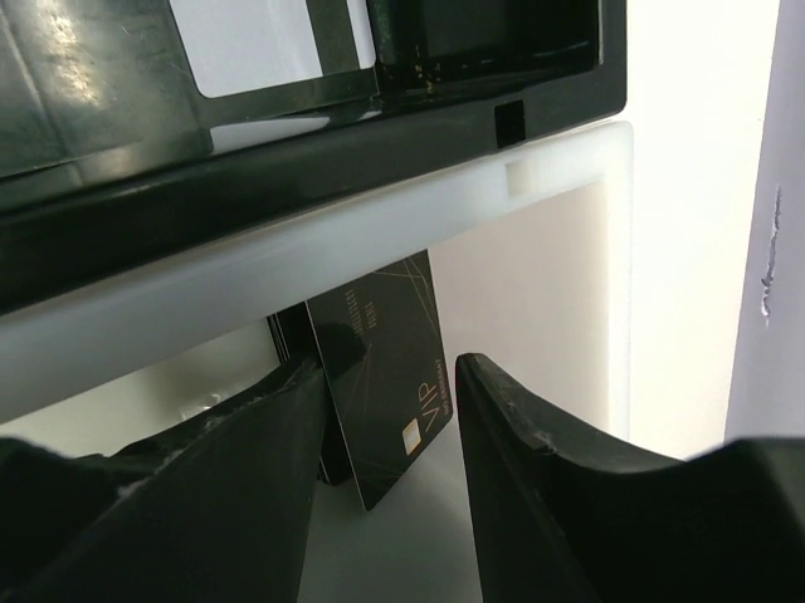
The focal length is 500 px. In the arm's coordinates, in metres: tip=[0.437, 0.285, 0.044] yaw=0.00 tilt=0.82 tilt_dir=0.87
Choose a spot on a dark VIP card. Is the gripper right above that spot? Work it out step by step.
Dark VIP card: at (390, 395)
Going straight down, the gripper lands at: (384, 355)
Offset right in the image ~ 0.004 m
Offset up in the image ~ -0.015 m
Image right, in the arm's axes = (cos(yaw), sin(yaw)) = (cos(0.00), sin(0.00)) = (1.000, 0.000)
Image up, in the arm's axes = (-sin(yaw), cos(yaw)) = (0.000, 1.000)
Move = offset right * image right + offset up * image up = 0.004 * (1.000, 0.000) + (-0.015) * (0.000, 1.000) = (0.004, -0.015) m
Goal = tip + move = (0.437, 0.285) + (0.004, -0.015) = (0.441, 0.270) m
Length of the move = sqrt(0.004**2 + (-0.015)**2) = 0.016 m
Lined up (within 0.02 m)? 0.016 < 0.02, so yes
